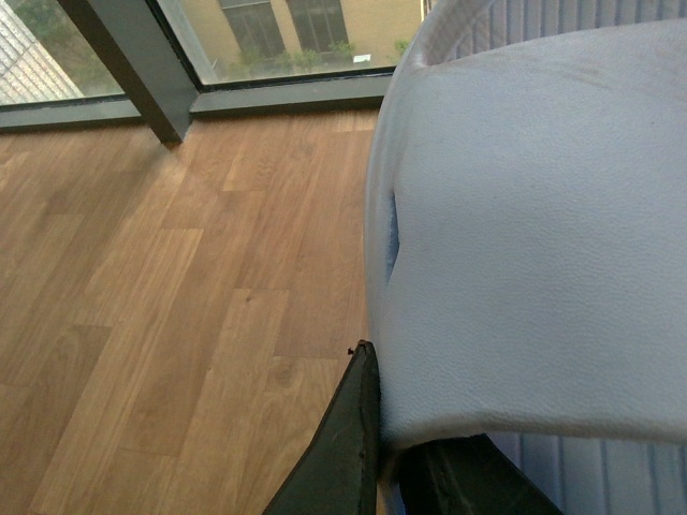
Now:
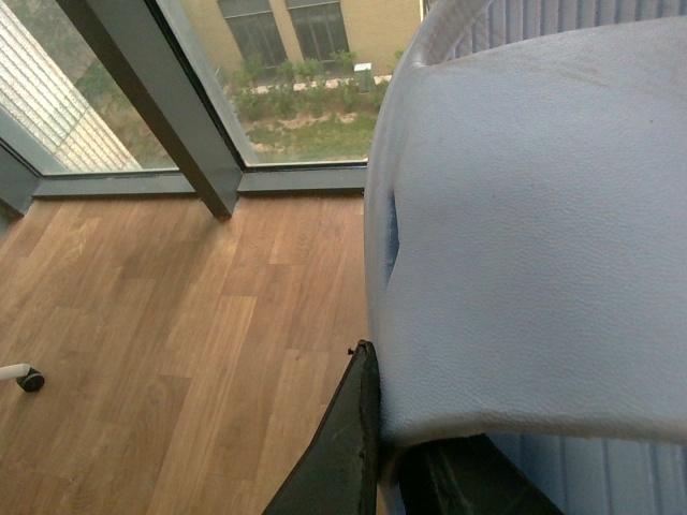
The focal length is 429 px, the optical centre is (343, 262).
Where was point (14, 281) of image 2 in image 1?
out of view
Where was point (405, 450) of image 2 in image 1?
on the gripper
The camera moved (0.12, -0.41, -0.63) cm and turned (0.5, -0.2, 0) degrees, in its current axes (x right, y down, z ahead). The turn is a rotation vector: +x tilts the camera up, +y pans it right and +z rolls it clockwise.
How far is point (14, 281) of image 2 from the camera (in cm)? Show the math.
In image 1: out of view, so can't triangulate
Depth by eye ≈ 126.5 cm
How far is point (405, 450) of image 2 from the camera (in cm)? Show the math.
In image 1: it moves with the camera, so can't triangulate
Depth by eye ≈ 7.1 cm
